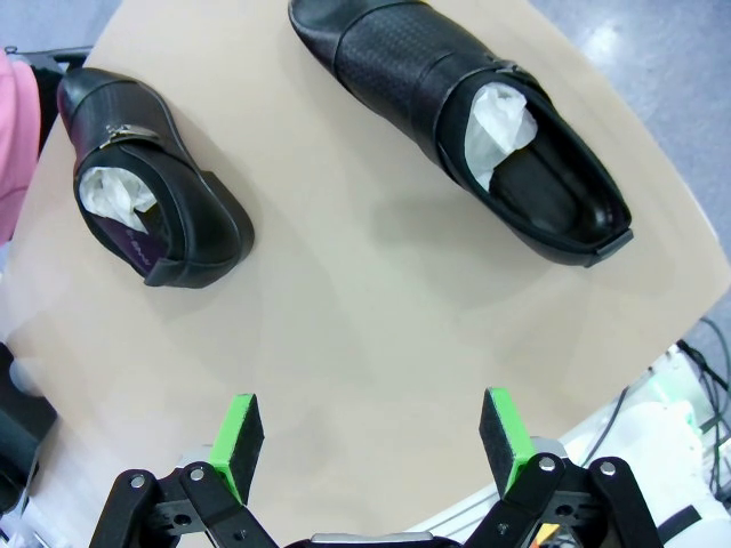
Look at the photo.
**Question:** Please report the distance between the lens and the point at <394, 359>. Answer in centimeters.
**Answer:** Roughly 33.9 centimeters

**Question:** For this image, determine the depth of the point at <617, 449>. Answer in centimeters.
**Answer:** Roughly 40.9 centimeters

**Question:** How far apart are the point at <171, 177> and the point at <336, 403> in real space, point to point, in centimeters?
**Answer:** Roughly 23.5 centimeters

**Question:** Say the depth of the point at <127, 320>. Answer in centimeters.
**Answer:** Roughly 39.0 centimeters

